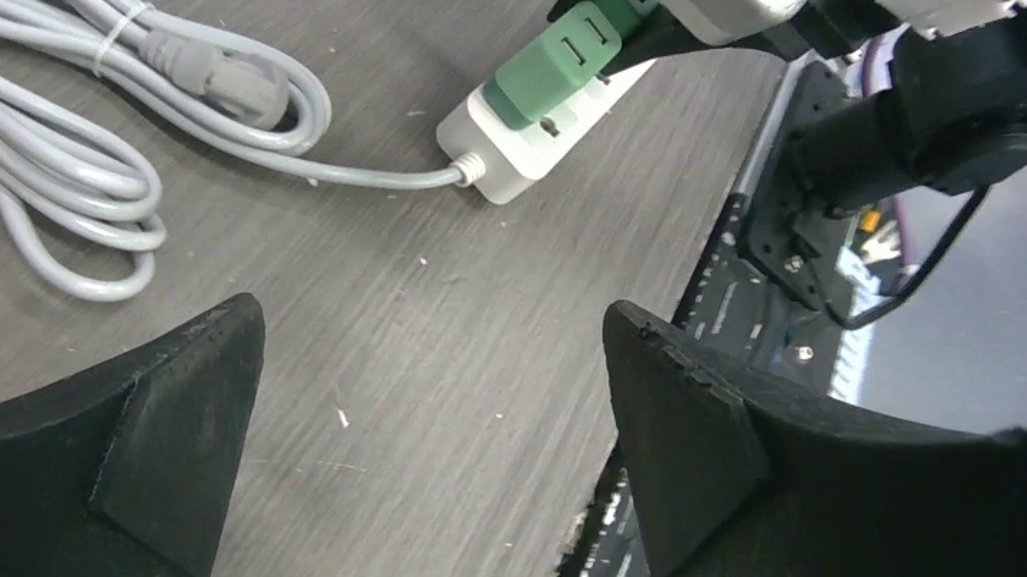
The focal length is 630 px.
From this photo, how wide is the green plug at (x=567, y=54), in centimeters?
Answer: 2.6 centimeters
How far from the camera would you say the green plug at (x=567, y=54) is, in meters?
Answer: 0.246 meters
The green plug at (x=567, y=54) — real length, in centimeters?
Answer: 5.8 centimeters
